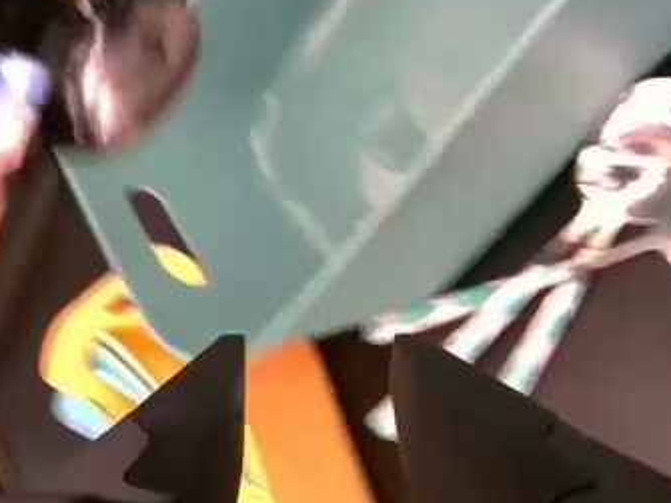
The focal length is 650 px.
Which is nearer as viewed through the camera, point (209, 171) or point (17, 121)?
point (209, 171)

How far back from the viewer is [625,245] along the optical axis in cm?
24.3

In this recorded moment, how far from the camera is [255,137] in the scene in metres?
0.361

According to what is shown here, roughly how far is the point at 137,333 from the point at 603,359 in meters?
0.236

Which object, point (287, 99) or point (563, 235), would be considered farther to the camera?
point (287, 99)

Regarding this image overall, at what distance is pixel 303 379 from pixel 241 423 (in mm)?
227

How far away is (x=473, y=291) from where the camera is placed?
275 millimetres

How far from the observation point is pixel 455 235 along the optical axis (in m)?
0.236

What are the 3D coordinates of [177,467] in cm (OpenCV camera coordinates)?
(-1.5, 2.1, 6.1)

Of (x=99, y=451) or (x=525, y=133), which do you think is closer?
(x=99, y=451)

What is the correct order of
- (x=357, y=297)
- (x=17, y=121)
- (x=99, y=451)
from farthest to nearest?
(x=17, y=121) > (x=357, y=297) > (x=99, y=451)

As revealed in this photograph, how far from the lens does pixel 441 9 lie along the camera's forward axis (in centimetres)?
29.9

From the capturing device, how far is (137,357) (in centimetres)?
35.5

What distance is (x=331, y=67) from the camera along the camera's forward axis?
13.14 inches

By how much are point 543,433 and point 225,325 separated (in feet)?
0.595

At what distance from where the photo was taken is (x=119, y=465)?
0.198 ft

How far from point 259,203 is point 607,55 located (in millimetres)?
185

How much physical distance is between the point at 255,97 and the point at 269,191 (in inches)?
2.18

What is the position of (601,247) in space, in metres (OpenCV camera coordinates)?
(0.095, -0.001, 0.248)

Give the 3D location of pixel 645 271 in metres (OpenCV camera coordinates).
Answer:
(0.109, 0.007, 0.244)

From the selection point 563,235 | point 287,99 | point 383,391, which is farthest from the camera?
point 287,99

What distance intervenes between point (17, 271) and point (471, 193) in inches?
16.98

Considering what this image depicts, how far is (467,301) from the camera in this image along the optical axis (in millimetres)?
276
